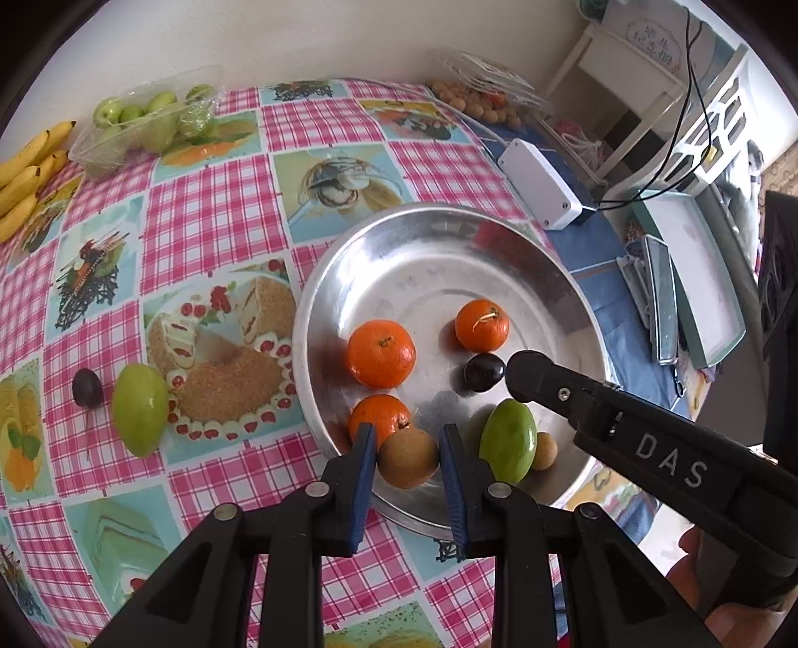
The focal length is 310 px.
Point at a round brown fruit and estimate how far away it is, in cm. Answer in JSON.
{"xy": [408, 459], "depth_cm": 10.7}
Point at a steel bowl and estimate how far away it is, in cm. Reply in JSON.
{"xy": [424, 264], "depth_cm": 22.4}
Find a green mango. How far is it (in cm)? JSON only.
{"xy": [509, 439], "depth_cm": 16.9}
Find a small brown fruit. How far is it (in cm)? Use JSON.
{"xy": [544, 451], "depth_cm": 18.1}
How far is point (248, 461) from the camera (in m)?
0.151
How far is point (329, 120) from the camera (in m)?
0.257
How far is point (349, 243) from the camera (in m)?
0.178
